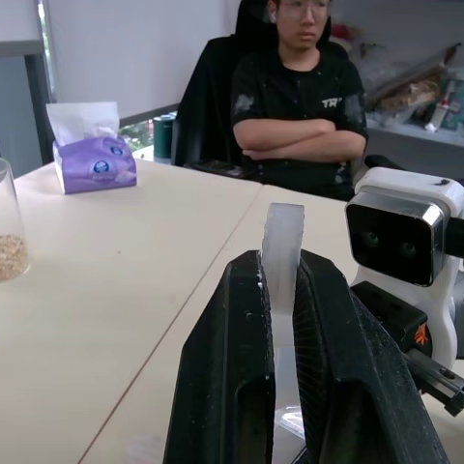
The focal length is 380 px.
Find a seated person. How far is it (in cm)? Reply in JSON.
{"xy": [301, 93], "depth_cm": 107.8}
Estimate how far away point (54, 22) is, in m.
0.814
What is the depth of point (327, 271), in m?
0.085
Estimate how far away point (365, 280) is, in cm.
19.8
